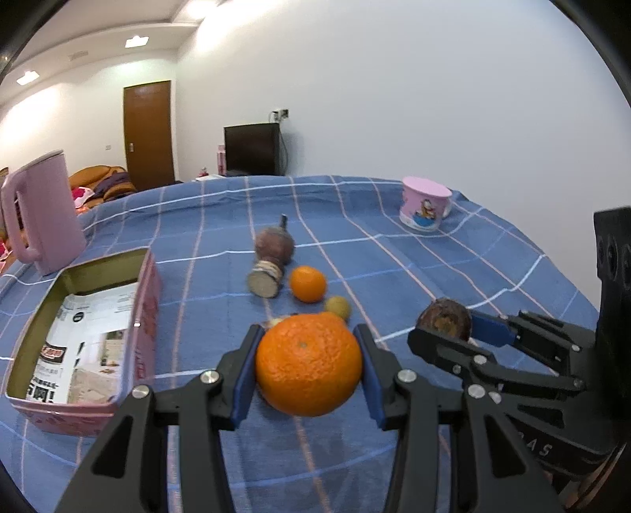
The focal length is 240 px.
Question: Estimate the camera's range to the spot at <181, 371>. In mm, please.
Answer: Approximately 160 mm.

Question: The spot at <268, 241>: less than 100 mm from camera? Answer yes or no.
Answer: no

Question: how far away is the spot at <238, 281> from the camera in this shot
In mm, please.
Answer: I'd say 265 mm.

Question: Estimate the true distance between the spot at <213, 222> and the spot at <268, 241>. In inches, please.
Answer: My estimate is 7.1 in.

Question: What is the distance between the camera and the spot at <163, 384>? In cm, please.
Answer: Around 14.7 cm.

